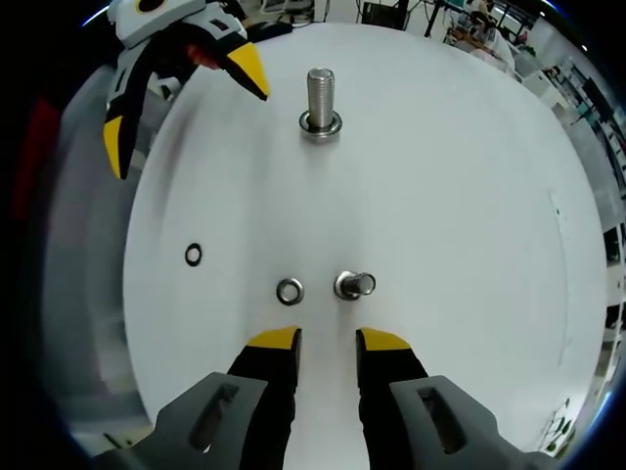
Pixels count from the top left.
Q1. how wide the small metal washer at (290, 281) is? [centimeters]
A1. 2.0 cm

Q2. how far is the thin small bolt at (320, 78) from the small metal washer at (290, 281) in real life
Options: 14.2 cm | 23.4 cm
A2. 14.2 cm

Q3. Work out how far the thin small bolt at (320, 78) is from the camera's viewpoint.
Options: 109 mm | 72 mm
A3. 109 mm

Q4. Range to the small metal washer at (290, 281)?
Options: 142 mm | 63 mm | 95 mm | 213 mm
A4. 142 mm

